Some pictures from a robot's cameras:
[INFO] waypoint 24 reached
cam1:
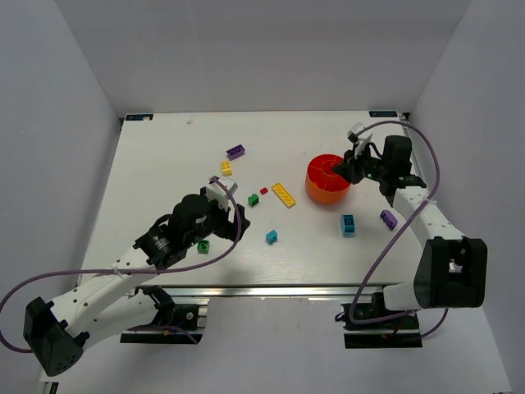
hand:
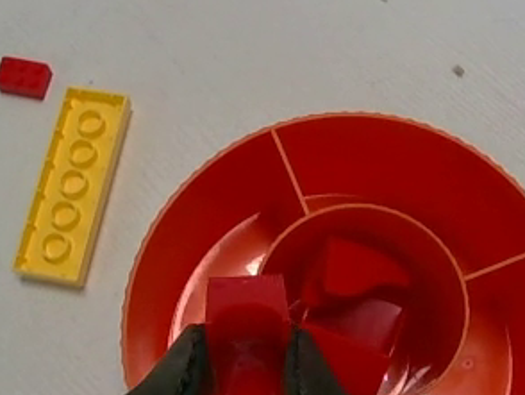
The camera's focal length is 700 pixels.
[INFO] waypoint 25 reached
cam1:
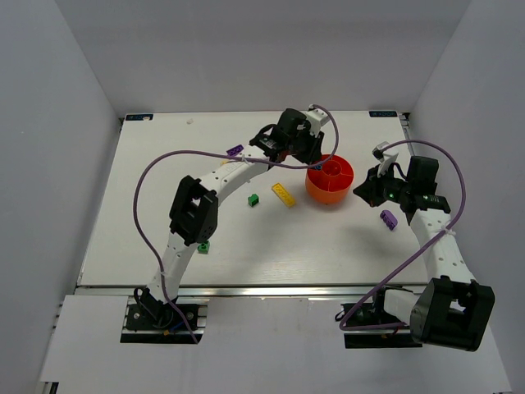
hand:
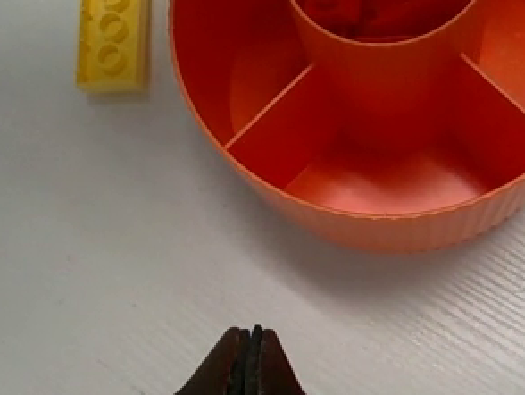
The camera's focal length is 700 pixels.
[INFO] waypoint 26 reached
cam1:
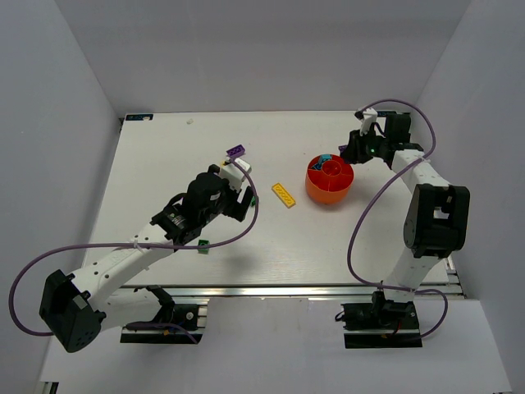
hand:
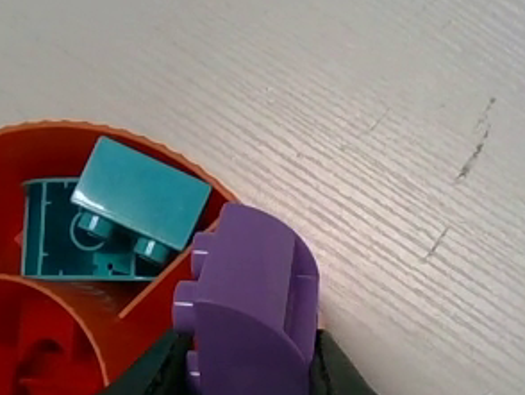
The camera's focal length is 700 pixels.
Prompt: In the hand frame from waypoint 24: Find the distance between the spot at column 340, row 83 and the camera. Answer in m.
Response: 0.361 m

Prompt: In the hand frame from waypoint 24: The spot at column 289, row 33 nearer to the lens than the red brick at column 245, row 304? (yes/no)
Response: no

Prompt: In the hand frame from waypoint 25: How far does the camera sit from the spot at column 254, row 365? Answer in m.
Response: 0.118 m

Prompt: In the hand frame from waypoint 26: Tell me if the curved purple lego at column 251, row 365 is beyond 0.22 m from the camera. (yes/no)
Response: no

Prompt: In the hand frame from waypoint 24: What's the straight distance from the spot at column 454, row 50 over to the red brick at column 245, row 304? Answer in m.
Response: 0.268 m

